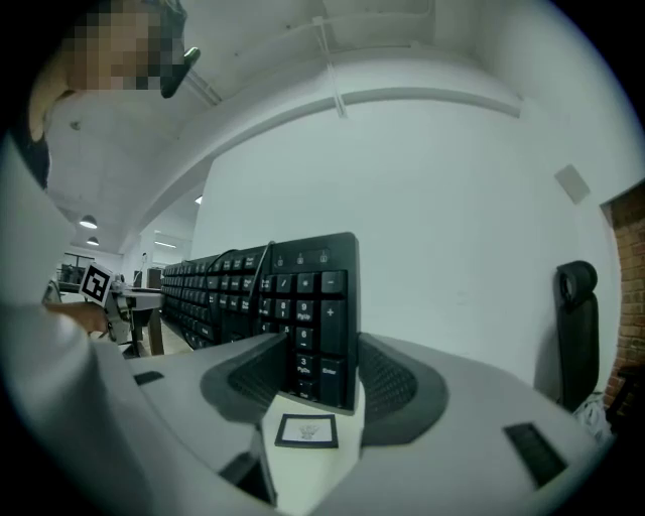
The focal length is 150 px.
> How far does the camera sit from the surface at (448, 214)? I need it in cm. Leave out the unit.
45.0
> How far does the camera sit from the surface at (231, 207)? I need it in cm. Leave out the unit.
73.6
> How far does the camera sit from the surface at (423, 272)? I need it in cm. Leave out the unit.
45.1
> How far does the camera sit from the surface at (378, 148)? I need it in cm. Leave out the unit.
56.0
